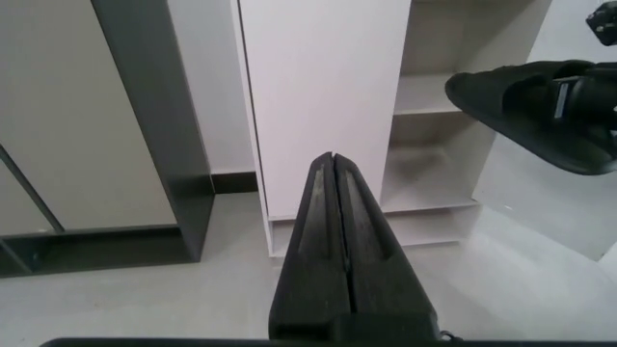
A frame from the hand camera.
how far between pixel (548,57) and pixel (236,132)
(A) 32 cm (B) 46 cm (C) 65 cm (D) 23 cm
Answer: C
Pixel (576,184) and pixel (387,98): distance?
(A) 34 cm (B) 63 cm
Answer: A
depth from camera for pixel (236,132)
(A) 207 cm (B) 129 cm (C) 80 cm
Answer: C
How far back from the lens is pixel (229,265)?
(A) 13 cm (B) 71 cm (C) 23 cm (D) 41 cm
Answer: B
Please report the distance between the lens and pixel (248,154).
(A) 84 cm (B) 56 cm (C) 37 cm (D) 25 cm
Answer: A
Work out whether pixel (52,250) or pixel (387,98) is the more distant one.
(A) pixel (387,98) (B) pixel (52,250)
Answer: B
